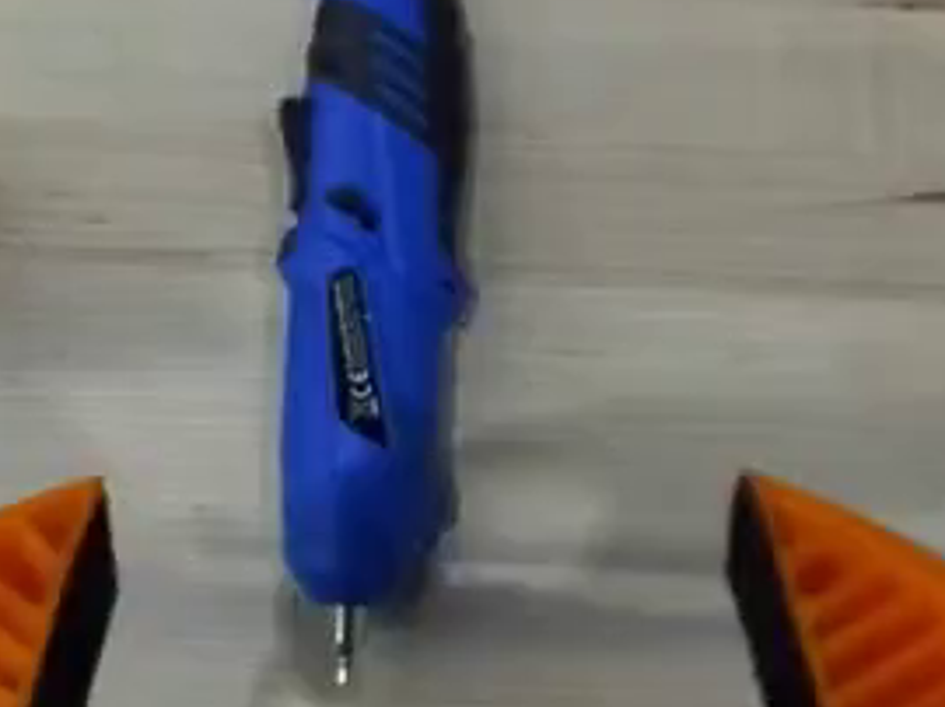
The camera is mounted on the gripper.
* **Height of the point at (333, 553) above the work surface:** 1.6 inches.
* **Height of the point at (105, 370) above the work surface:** 0.0 inches.
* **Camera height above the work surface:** 15.8 inches.
